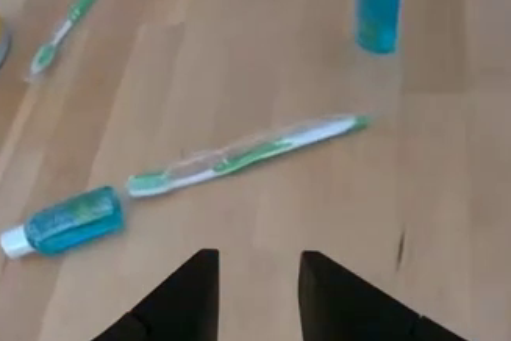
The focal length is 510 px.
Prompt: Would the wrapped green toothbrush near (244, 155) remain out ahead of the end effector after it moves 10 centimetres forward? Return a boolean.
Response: True

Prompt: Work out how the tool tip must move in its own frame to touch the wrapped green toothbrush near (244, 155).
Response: Right by 1.5 centimetres, down by 5.5 centimetres, forward by 26.7 centimetres

